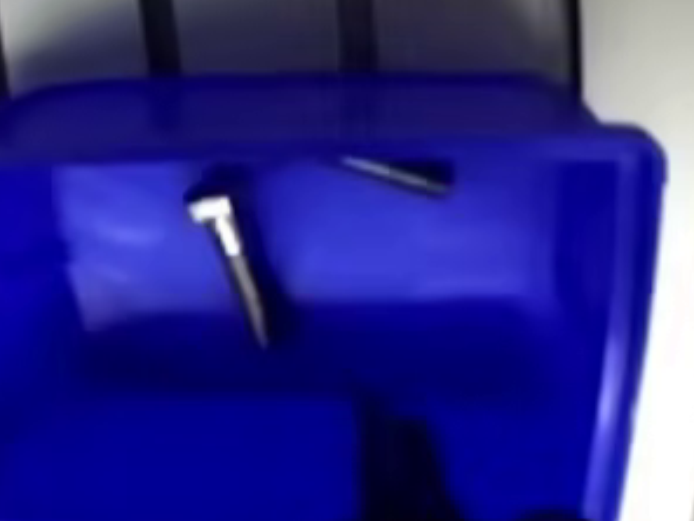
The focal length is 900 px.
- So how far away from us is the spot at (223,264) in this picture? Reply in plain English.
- The spot at (223,264) appears at a camera distance of 23 centimeters.
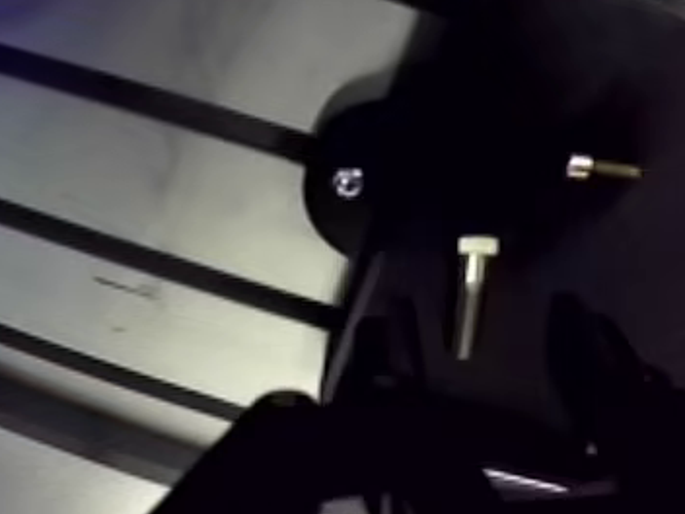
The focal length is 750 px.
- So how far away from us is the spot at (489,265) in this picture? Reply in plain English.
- The spot at (489,265) appears at a camera distance of 19 centimeters.
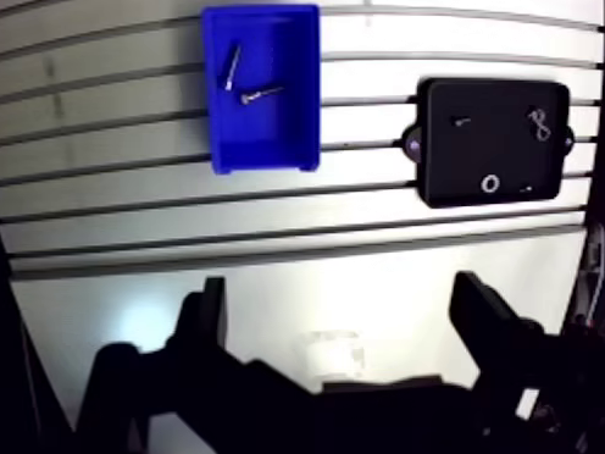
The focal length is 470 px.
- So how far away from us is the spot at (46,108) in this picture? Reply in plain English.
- The spot at (46,108) appears at a camera distance of 45 centimeters.
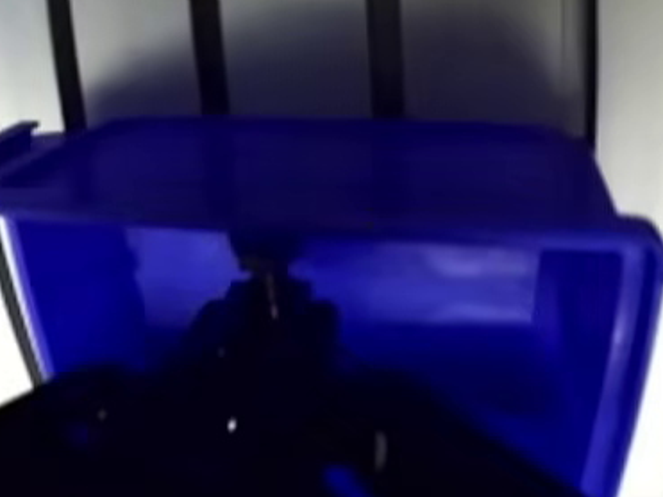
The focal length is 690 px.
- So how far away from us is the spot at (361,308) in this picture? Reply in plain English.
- The spot at (361,308) appears at a camera distance of 20 centimeters.
